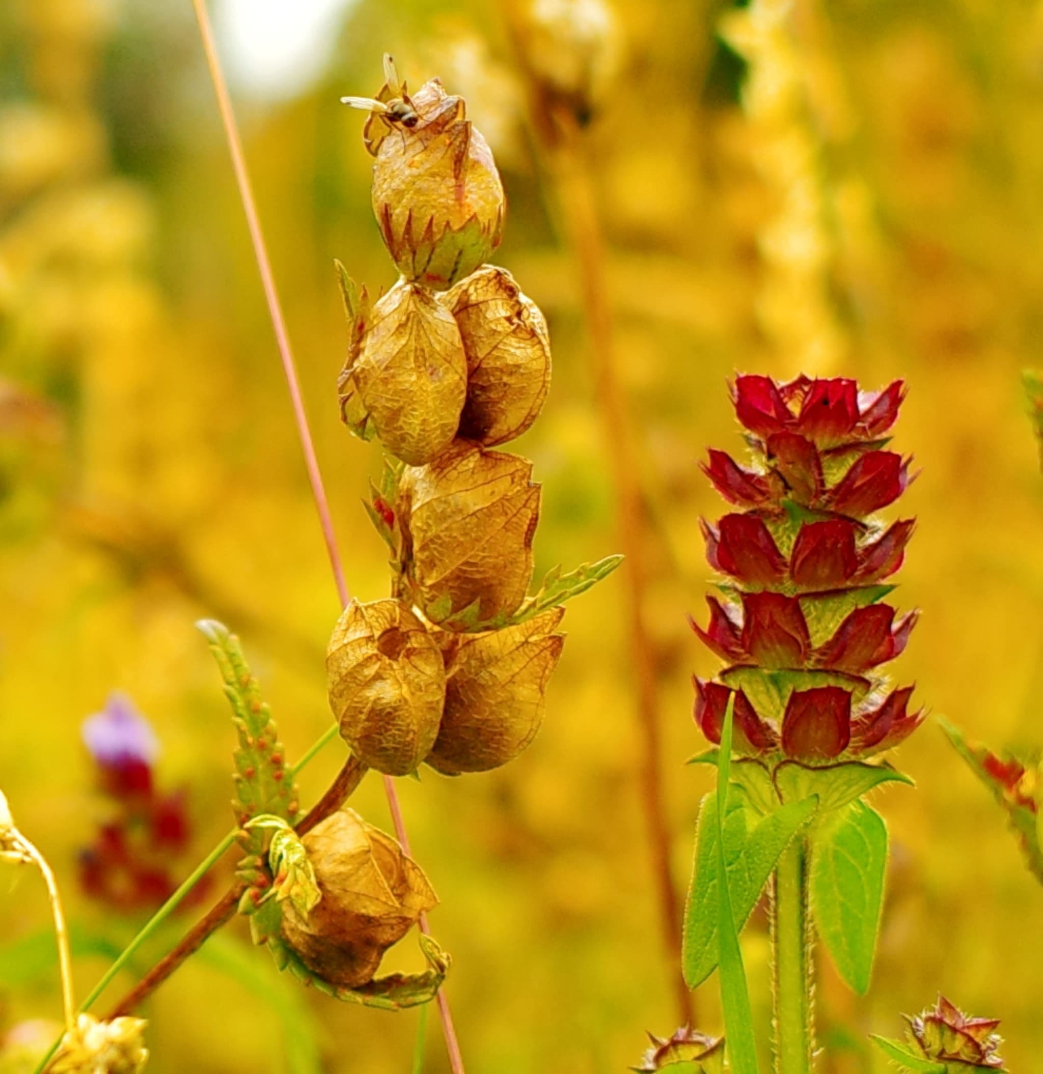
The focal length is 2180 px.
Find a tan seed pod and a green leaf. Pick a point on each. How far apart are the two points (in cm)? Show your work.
Tan seed pod: at (432, 184), depth: about 17.2 cm
Green leaf: at (253, 739), depth: about 18.7 cm
Gap across the image: about 4.8 cm
Depth gap = 18.7 - 17.2 = 1.5 cm
Total distance = sqrt(gap across the image^2 + depth gap^2) = sqrt(4.8^2 + 1.5^2) = 5.0 cm
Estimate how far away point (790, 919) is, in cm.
18.9
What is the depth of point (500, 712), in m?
0.180
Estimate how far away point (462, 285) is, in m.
0.179
